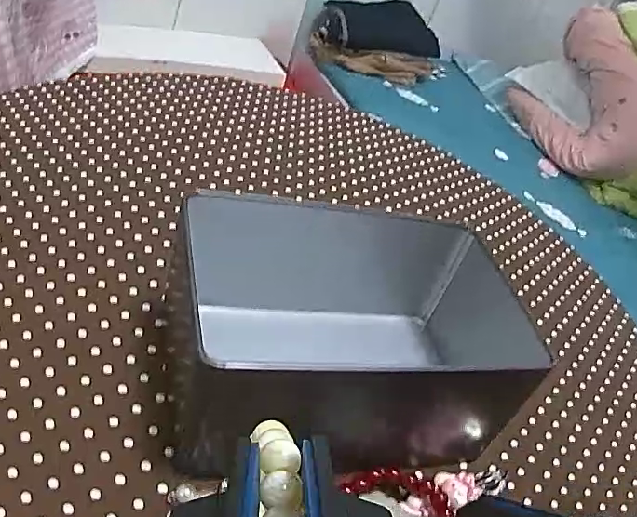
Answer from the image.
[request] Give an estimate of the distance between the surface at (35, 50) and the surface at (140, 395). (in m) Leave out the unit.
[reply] 1.133
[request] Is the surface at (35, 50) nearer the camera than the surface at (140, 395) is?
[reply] No.
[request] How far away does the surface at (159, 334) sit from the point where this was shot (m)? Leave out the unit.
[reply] 0.262
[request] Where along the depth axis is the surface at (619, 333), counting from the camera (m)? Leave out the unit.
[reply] 0.388
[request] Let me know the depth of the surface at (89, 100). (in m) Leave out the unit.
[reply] 0.422
